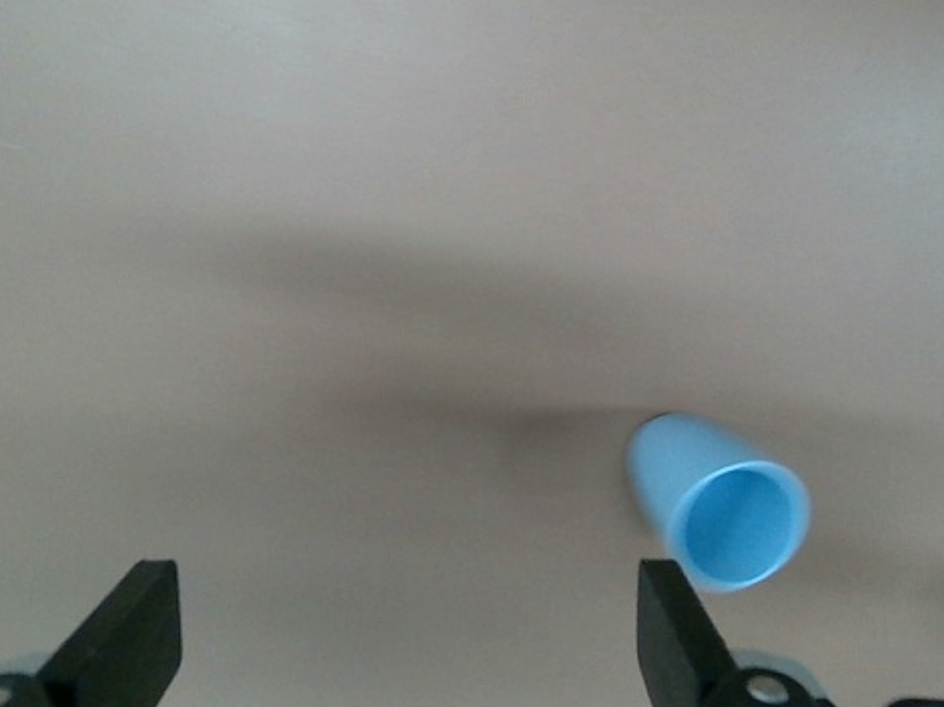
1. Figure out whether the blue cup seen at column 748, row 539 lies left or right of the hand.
right
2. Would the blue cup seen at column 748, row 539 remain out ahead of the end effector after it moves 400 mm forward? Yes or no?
no
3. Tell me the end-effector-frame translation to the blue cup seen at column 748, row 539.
186 mm to the right, 121 mm down, 297 mm forward
